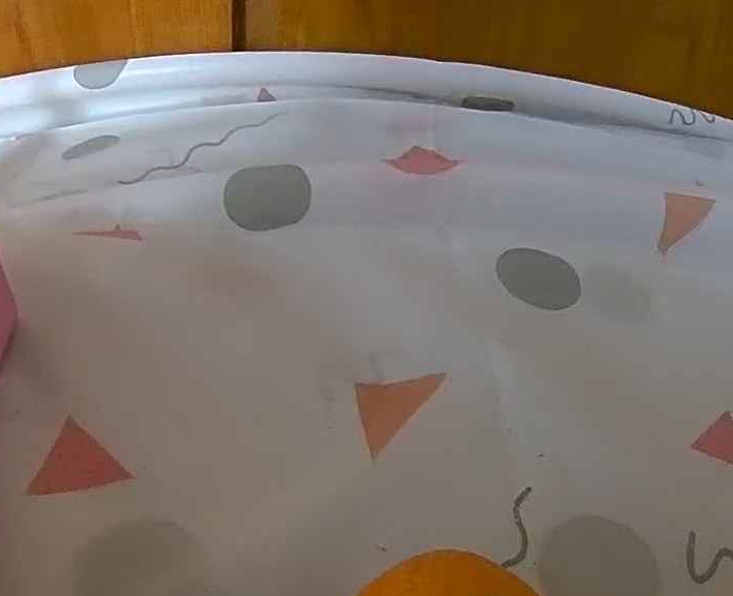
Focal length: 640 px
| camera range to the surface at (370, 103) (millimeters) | 324 |
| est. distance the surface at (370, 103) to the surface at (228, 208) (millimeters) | 131 |
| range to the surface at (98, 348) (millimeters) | 172 |
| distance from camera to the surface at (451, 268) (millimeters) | 217 |
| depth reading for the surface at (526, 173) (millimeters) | 232 |
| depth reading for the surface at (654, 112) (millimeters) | 354 |
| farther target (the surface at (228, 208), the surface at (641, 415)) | surface at (228, 208) |
